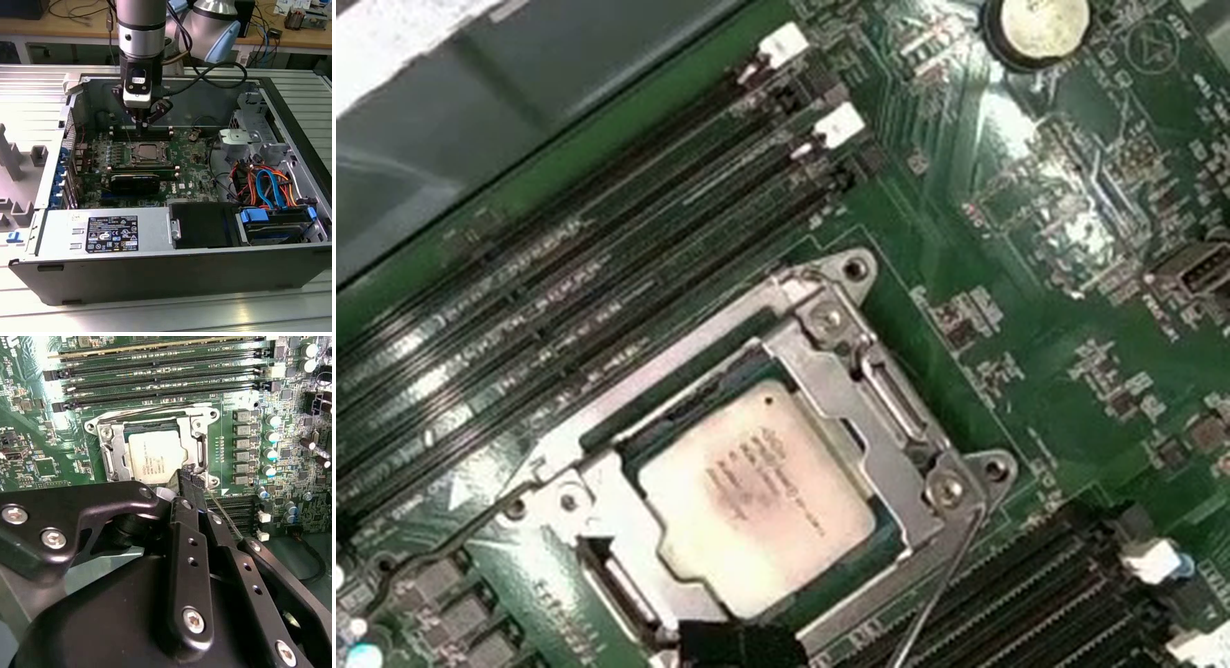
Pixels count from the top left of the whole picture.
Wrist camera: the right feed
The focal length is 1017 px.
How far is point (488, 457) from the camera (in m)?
0.229
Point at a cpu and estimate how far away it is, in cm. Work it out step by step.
Position in the image: (758, 485)
Opposite edges: (668, 566), (829, 448)
Size in pixels = √((829 - 668)² + (566 - 448)²) = 200 px
Actual size ≈ 4.4 cm
Distance from the camera = focal length × actual size / size in pixels = 1017 × 4.4 / 200 = 22.4 cm
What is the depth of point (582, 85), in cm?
20.0
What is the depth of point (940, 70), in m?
0.229
